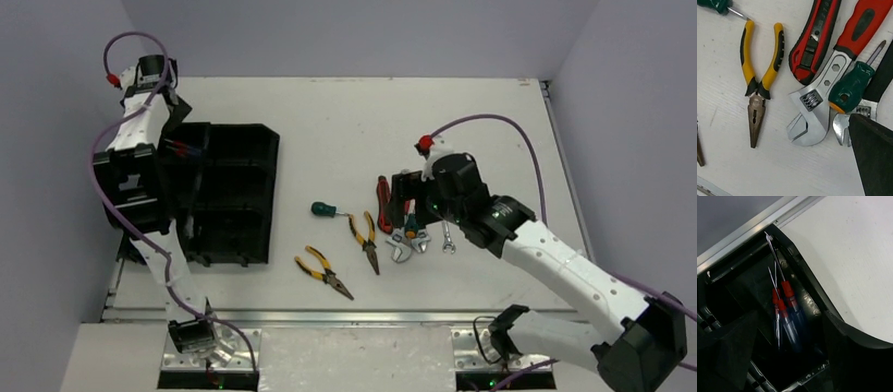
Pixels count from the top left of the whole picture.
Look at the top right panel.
**From the viewpoint of this shot, is the green-handled screwdriver at (852, 86) under 40 centimeters away? Yes or no?**
yes

**From the viewpoint of this shot, is the red utility knife at (820, 19) under 20 centimeters away? Yes or no?**
no

**From the viewpoint of this shot, is the red-handled adjustable wrench at (855, 28) under 20 centimeters away? Yes or no?**
no

**From the viewpoint of this shot, is the point at (786, 173) under 10 centimeters away? Yes or no?**
no

